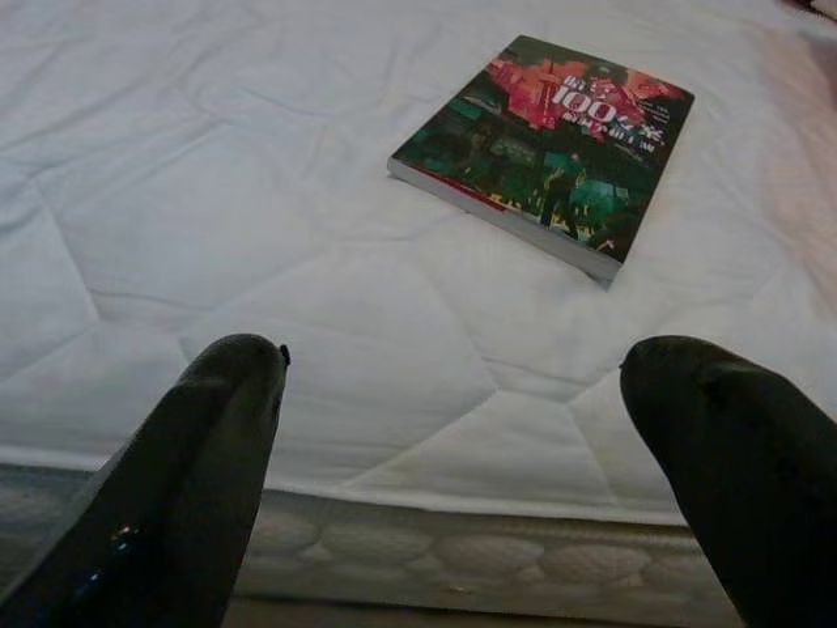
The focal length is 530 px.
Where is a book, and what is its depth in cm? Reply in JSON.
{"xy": [553, 144], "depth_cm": 32.6}
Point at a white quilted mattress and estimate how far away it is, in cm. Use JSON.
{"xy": [199, 192], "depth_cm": 27.8}
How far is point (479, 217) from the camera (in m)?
0.296
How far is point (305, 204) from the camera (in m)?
0.285
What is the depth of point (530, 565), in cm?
32.8
